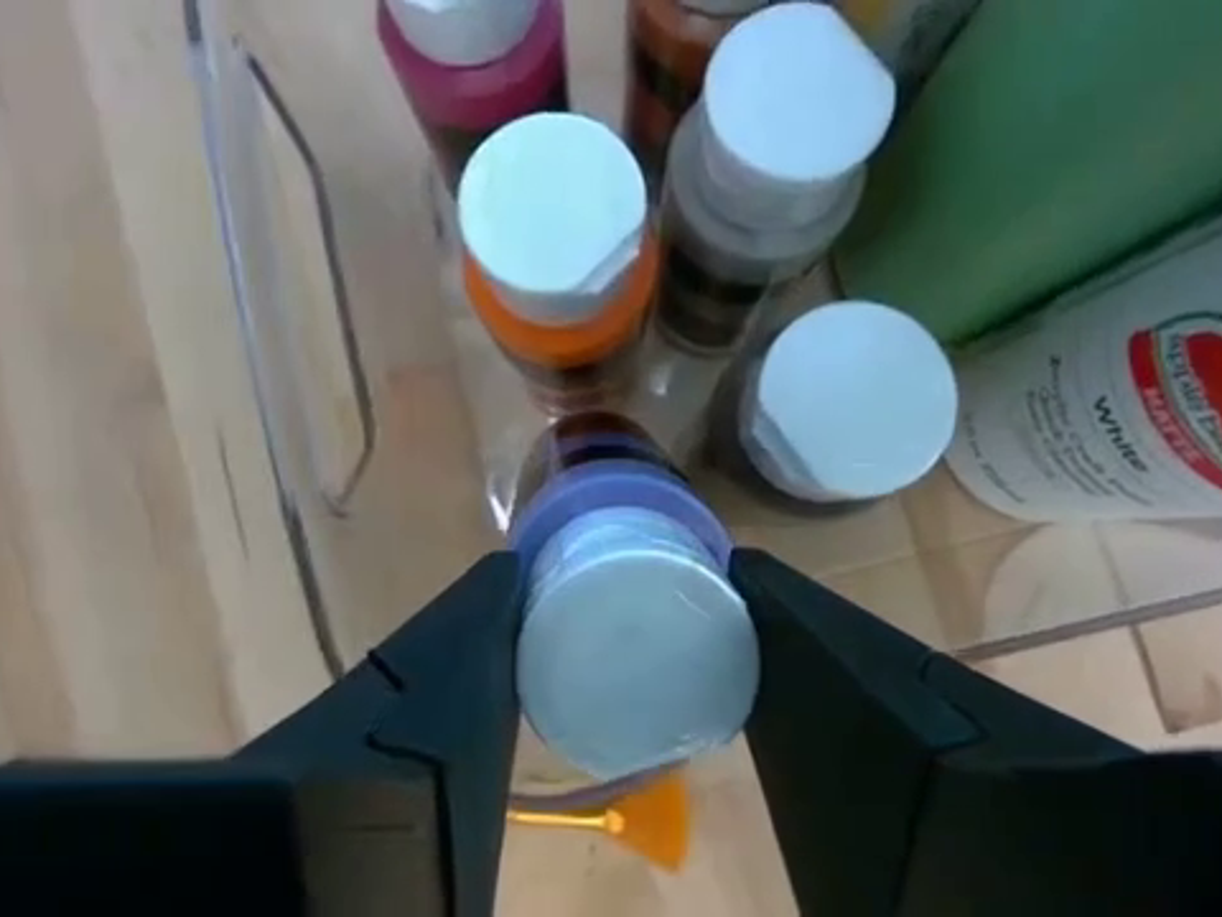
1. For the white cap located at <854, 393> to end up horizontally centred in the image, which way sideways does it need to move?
left
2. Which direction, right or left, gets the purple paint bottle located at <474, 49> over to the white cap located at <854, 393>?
right
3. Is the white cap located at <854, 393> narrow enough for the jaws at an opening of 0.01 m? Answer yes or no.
No
